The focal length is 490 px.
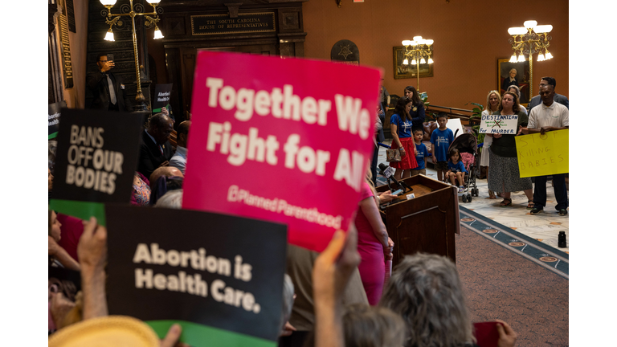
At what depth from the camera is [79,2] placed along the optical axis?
8867mm

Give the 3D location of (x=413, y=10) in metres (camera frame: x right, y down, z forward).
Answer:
(3.47, -5.38, 16.36)

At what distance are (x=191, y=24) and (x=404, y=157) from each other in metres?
9.38

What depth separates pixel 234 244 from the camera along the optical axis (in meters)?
1.21

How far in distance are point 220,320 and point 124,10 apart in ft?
28.0

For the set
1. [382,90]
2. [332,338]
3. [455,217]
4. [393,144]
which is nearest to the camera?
[332,338]

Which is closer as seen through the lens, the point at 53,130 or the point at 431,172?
the point at 53,130

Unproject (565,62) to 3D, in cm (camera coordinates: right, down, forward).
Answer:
(898, -388, 1727)

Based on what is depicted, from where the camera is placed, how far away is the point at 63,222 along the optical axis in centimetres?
235

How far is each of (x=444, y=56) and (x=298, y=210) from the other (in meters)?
16.7

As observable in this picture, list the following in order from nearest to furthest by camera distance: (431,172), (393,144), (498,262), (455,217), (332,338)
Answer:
(332,338) → (455,217) → (498,262) → (393,144) → (431,172)

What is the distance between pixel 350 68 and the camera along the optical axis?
1172mm

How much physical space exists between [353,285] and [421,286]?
557 mm

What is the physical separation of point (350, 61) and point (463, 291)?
1543 centimetres

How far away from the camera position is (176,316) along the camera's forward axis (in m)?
1.28

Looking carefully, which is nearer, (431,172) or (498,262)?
(498,262)

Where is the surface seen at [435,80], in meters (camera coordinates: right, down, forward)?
(4.30, -3.15, 16.83)

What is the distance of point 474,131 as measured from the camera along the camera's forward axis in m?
9.59

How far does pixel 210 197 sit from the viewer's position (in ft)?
4.33

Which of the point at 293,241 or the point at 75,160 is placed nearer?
the point at 293,241

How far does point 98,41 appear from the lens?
359 inches

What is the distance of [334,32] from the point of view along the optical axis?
16031 mm

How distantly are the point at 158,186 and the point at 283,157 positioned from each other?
4.96 feet
